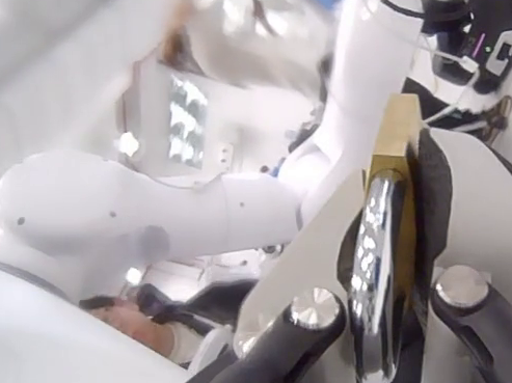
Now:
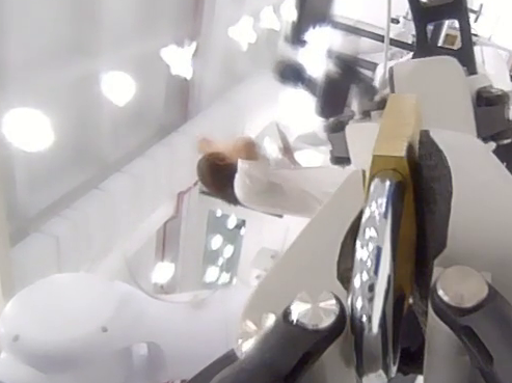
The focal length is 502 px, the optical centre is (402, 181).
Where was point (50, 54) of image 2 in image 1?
out of view
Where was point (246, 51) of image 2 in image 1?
out of view
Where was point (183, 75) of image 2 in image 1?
out of view
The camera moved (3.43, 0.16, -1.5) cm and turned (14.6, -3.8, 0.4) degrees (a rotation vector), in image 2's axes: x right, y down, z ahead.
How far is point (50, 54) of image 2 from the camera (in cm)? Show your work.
In image 1: out of view, so can't triangulate
Estimated depth ~ 389.4 cm
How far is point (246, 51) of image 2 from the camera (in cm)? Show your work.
In image 1: out of view, so can't triangulate
Estimated depth ~ 586.2 cm
